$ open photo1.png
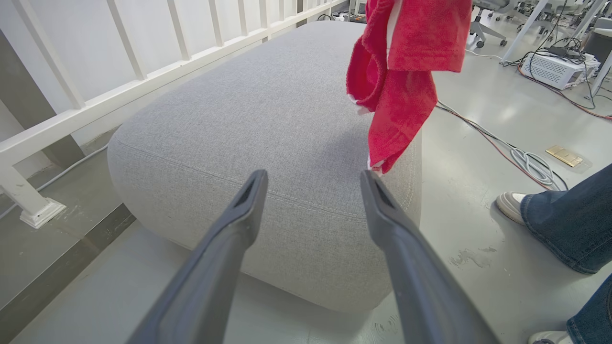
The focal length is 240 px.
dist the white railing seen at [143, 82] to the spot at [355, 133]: 27.1 inches
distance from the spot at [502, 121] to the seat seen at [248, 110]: 50.3 inches
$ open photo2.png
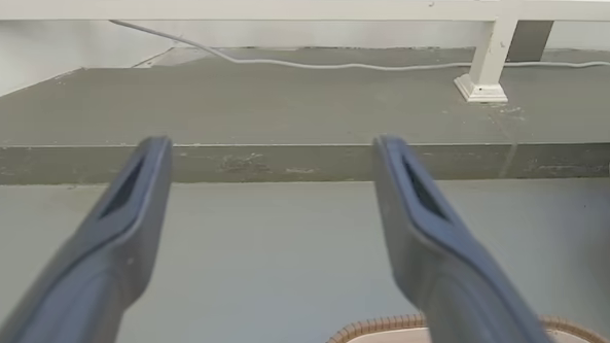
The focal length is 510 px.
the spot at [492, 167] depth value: 33.1 inches
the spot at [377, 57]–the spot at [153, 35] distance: 17.5 inches
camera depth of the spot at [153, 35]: 36.4 inches
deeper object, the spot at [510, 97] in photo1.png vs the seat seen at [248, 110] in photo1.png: The spot at [510, 97] in photo1.png
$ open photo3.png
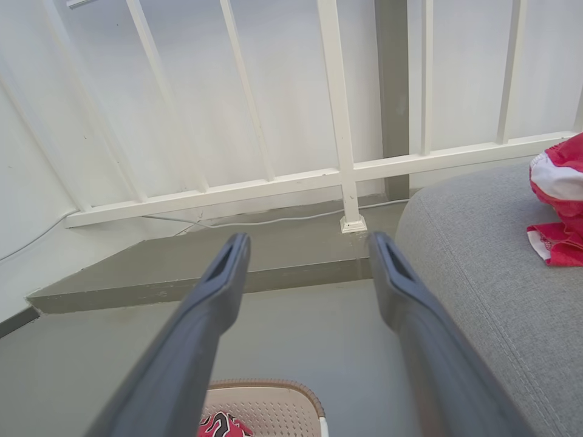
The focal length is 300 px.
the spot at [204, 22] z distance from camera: 32.3 inches
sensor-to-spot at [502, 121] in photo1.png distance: 43.6 inches
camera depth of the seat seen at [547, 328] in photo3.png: 9.0 inches
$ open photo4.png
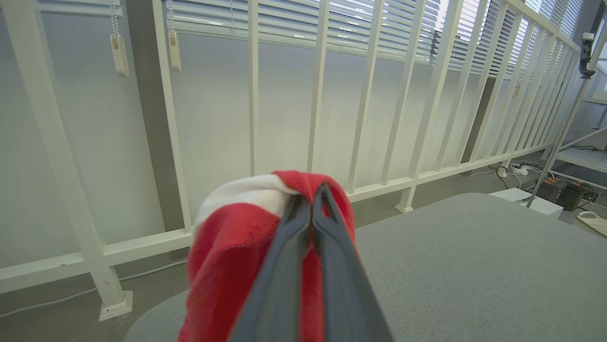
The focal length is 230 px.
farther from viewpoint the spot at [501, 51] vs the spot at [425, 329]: The spot at [501, 51]
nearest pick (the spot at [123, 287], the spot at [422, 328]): The spot at [422, 328]
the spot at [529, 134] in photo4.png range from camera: 66.9 inches
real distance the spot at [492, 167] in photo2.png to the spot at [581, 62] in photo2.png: 15.5 inches
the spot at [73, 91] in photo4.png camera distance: 19.3 inches
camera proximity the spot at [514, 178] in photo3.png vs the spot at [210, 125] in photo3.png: The spot at [514, 178] in photo3.png
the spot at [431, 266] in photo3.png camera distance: 14.7 inches
